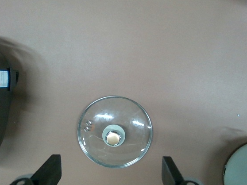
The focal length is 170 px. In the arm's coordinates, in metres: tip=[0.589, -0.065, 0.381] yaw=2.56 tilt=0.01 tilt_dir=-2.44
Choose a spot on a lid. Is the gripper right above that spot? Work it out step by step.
Lid: at (95, 139)
Where the gripper would land: (119, 109)
Error right in the image ≈ -0.082 m
Error up in the image ≈ -0.096 m
Image right, in the arm's axes = (cos(yaw), sin(yaw)) = (cos(2.56), sin(2.56)) = (-0.836, 0.549)
Image up, in the arm's axes = (-sin(yaw), cos(yaw)) = (-0.549, -0.836)
Move = error right × image right + error up × image up = -0.082 × (-0.836, 0.549) + (-0.096) × (-0.549, -0.836) = (0.121, 0.035) m
Target = tip + move = (0.589, -0.065) + (0.121, 0.035) = (0.710, -0.030) m
Length of the move = √(0.121² + 0.035²) = 0.126 m
Lined up (within 0.02 m)? 0.126 ≥ 0.02, so no
